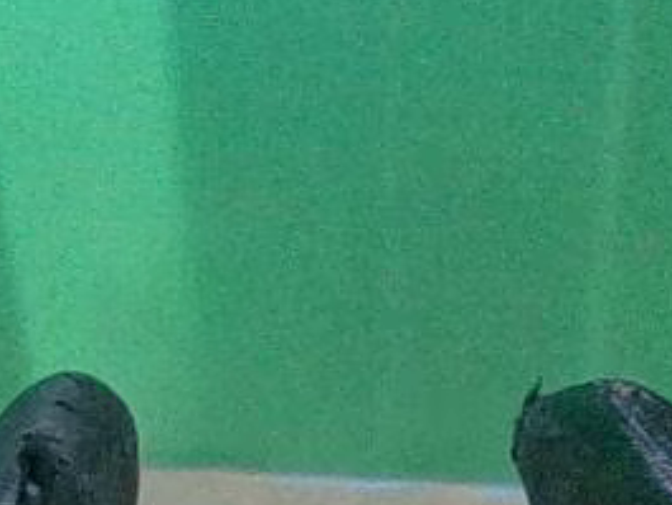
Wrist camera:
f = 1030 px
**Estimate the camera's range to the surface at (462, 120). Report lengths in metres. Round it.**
0.40 m.

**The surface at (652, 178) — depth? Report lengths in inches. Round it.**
15 in.

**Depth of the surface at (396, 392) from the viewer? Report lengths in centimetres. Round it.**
43 cm.

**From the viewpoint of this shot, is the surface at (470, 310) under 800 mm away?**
Yes.

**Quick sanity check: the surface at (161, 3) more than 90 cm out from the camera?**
No.

